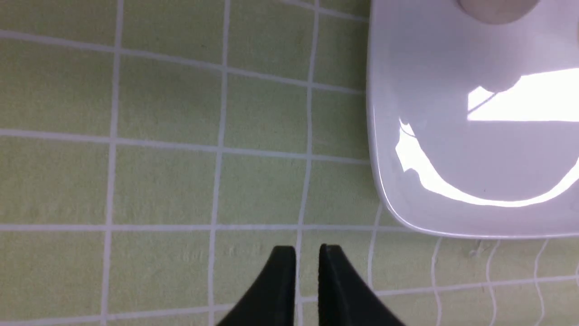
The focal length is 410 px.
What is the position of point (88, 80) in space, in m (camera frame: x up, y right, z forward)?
(0.039, -0.092, 0.185)

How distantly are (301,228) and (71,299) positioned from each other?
0.384 ft

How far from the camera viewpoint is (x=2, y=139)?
173mm

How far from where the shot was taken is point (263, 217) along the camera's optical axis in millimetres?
222

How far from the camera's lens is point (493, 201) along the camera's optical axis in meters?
0.271

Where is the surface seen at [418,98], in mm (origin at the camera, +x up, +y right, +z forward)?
(42, 75, 245)

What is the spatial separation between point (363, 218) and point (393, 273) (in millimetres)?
42

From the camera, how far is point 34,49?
17.6 centimetres

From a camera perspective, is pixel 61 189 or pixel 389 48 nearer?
pixel 61 189

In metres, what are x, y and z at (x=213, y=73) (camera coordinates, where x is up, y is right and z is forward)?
(0.047, -0.039, 0.205)

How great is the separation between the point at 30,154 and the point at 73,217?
33 mm

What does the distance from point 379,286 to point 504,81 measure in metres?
0.156

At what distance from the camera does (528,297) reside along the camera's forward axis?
0.296 m

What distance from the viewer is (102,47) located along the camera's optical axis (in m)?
0.186

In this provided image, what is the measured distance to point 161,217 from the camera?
0.202m

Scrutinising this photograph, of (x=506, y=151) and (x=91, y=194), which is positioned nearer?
(x=91, y=194)

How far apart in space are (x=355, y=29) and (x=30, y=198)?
184 millimetres

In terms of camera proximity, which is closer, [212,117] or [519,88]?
[212,117]

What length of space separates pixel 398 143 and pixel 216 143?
0.106m

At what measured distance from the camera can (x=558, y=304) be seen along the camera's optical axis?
0.309 m

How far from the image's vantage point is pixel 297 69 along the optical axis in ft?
0.725
